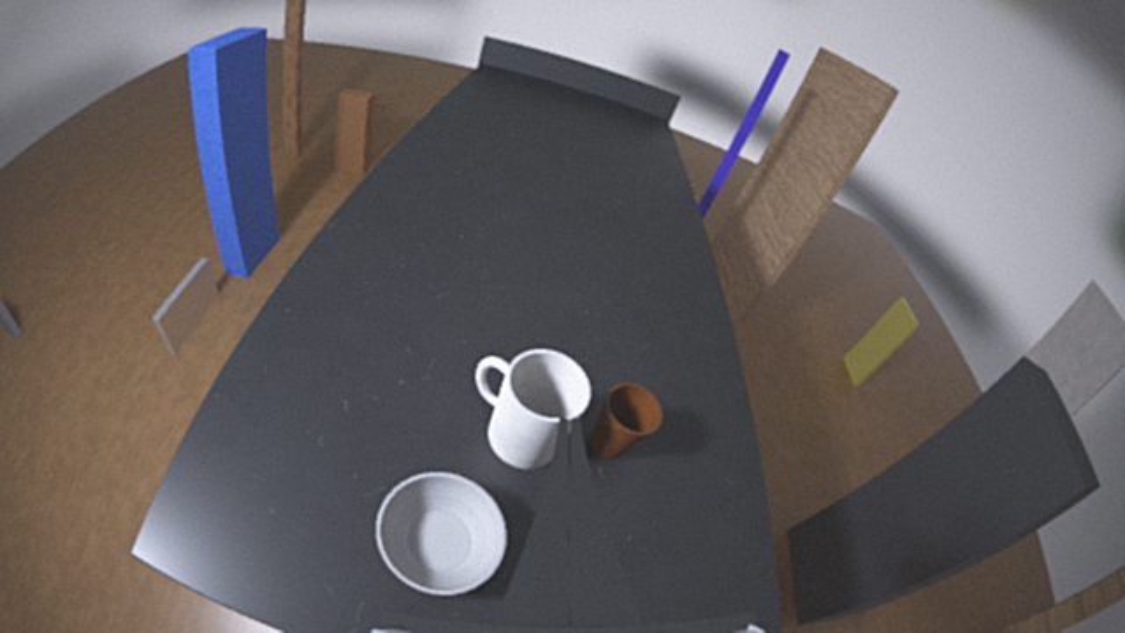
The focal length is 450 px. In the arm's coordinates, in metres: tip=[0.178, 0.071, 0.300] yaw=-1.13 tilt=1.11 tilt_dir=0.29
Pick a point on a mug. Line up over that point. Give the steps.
Mug: pixel (538, 392)
Where the gripper would land if it went straight down: (481, 563)
Gap right in the image ≈ 0.044 m
Gap up in the image ≈ 0.203 m
Image right, in the arm's axes = (cos(yaw), sin(yaw)) = (cos(-1.13), sin(-1.13)) = (0.427, -0.904)
Image up, in the arm's axes = (-sin(yaw), cos(yaw)) = (0.904, 0.427)
Move = gap right × image right + gap up × image up = 0.044 × (0.427, -0.904) + 0.203 × (0.904, 0.427) = (0.202, 0.047) m
Goal = tip + move = (0.178, 0.071) + (0.202, 0.047) = (0.380, 0.118) m
Length of the move = √(0.202² + 0.047²) = 0.207 m
Already lined up (within 0.02 m)? 0.207 ≥ 0.02, so no
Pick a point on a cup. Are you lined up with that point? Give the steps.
Cup: pixel (630, 414)
Where the gripper would land if it went straight down: (481, 563)
Gap right in the image ≈ 0.157 m
Gap up in the image ≈ 0.192 m
Image right, in the arm's axes = (cos(yaw), sin(yaw)) = (cos(-1.13), sin(-1.13)) = (0.427, -0.904)
Image up, in the arm's axes = (-sin(yaw), cos(yaw)) = (0.904, 0.427)
Move = gap right × image right + gap up × image up = 0.157 × (0.427, -0.904) + 0.192 × (0.904, 0.427) = (0.241, -0.060) m
Goal = tip + move = (0.178, 0.071) + (0.241, -0.060) = (0.419, 0.011) m
Length of the move = √(0.241² + (-0.060)²) = 0.248 m
Lined up (within 0.02 m)? 0.248 ≥ 0.02, so no
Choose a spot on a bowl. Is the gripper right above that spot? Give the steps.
Bowl: pixel (440, 533)
Where the gripper would land if it went straight down: (481, 563)
Gap right in the image ≈ -0.043 m
Gap up in the image ≈ 0.028 m
Image right, in the arm's axes = (cos(yaw), sin(yaw)) = (cos(-1.13), sin(-1.13)) = (0.427, -0.904)
Image up, in the arm's axes = (-sin(yaw), cos(yaw)) = (0.904, 0.427)
Move = gap right × image right + gap up × image up = -0.043 × (0.427, -0.904) + 0.028 × (0.904, 0.427) = (0.007, 0.051) m
Goal = tip + move = (0.178, 0.071) + (0.007, 0.051) = (0.185, 0.122) m
Length of the move = √(0.007² + 0.051²) = 0.051 m
Lined up (within 0.02 m)? 0.051 ≥ 0.02, so no
